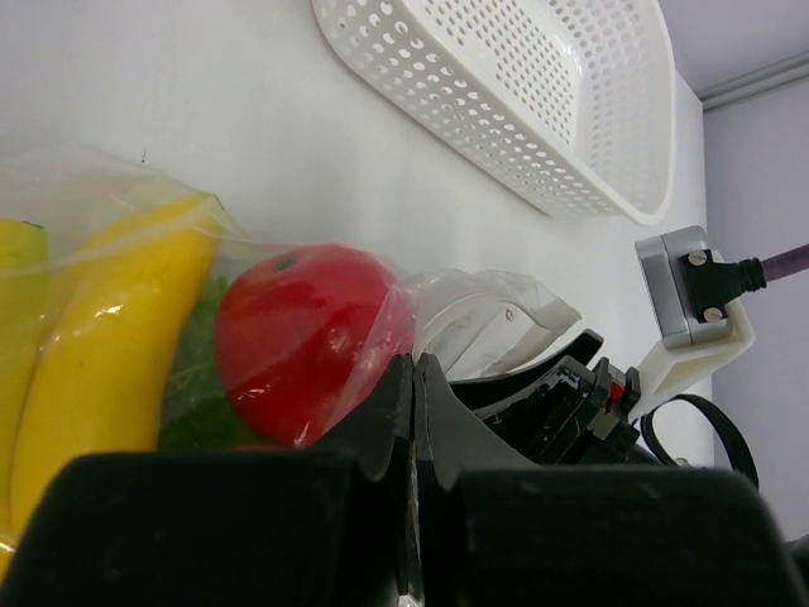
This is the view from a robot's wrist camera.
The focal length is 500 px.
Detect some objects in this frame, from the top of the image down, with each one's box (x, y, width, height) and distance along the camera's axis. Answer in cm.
white plastic basket: [312, 0, 363, 224], 48.4 cm
yellow vegetable: [11, 195, 209, 337], 15.8 cm
yellow vegetable: [0, 220, 49, 357], 16.3 cm
red tomato: [214, 245, 199, 201], 18.5 cm
green leafy vegetable: [159, 277, 104, 172], 20.2 cm

